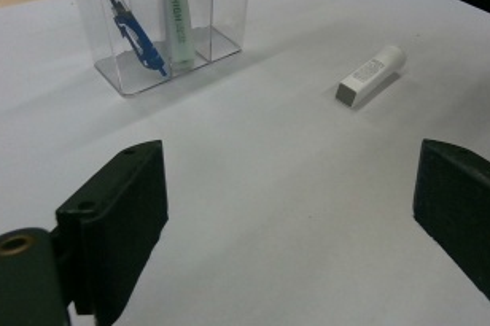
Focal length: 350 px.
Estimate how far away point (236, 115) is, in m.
0.278
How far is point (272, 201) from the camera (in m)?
0.227
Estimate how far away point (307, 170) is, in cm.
24.8
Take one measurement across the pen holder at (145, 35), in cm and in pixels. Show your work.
Actual span ≈ 13.1 cm
Edges: (81, 19), (244, 19)
Apparent span = 244 − 81 = 163 px
